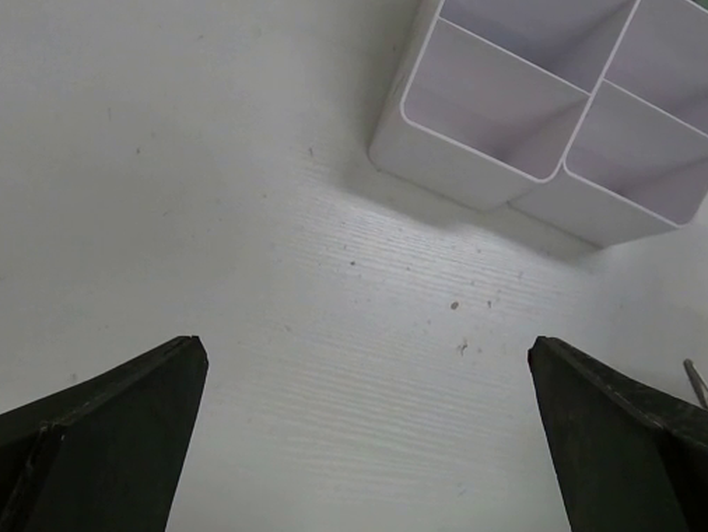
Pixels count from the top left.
Which object lies further away from the lens, the spot at pixel (x=322, y=247) or the spot at pixel (x=132, y=375)?
The spot at pixel (x=322, y=247).

Between the spot at pixel (x=132, y=375) and the spot at pixel (x=119, y=73), how far is it? Report lengths in millimeters.
259 millimeters.

How far away does the spot at pixel (x=505, y=423) sit from the point where this was shot? Report lengths in millimeters.
340 millimeters.

